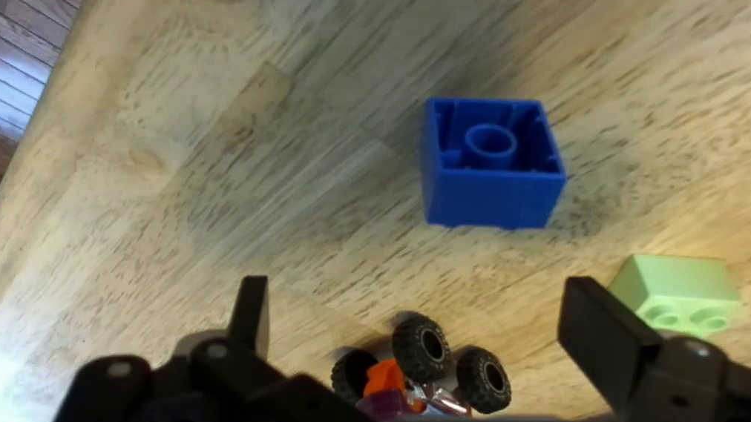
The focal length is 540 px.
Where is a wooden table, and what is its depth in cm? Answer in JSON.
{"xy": [288, 210], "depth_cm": 19.4}
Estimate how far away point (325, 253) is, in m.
0.21
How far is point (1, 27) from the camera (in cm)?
121.4
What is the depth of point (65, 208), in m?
0.20
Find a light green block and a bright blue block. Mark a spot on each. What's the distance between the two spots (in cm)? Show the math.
Light green block: pixel (682, 293), depth ≈ 18.8 cm
Bright blue block: pixel (488, 199), depth ≈ 13.8 cm
Difference across the image ≈ 8.8 cm
Depth difference = 18.8 − 13.8 = 5.0 cm
Distance = √(difference across the image² + depth difference²) = √(8.8² + 5.0²) = 10.1 cm
